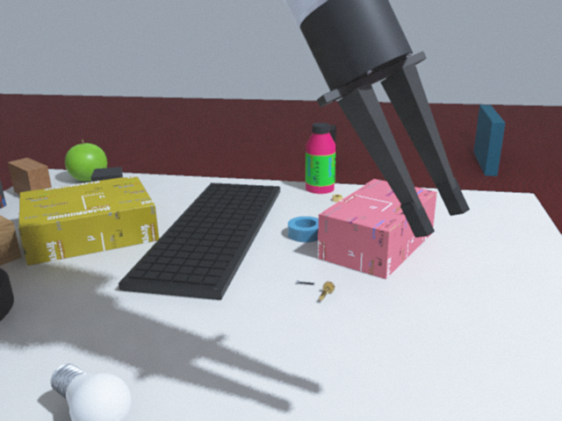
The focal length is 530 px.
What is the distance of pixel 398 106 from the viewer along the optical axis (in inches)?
14.86

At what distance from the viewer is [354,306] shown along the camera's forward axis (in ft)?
1.990

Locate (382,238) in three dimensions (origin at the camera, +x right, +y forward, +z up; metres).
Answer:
(0.123, 0.643, -0.034)

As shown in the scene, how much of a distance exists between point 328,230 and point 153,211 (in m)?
0.255

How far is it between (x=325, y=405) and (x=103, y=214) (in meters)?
0.420

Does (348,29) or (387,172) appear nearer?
(348,29)

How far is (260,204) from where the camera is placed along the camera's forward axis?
85.1 centimetres

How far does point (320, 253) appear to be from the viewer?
0.707 m

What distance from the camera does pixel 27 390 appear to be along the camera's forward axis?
1.599 ft

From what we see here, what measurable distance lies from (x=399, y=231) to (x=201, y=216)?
0.309 m

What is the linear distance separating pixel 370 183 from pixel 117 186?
39.0 centimetres

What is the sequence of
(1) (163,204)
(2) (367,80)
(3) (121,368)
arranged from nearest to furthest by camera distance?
(2) (367,80) → (3) (121,368) → (1) (163,204)

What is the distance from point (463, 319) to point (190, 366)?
29.7cm

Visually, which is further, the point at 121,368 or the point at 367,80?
the point at 121,368

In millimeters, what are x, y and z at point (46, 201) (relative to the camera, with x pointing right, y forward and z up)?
(-343, 772, 13)

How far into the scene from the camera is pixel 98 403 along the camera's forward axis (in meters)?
0.415

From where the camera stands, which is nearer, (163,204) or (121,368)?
(121,368)

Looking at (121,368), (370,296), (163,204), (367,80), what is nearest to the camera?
(367,80)

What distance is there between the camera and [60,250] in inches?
28.31

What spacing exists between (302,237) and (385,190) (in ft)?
0.448

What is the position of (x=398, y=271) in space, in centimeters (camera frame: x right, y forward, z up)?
(15.1, 67.9, -7.8)

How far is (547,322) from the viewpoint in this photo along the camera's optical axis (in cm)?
57.2

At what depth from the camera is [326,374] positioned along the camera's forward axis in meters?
0.502
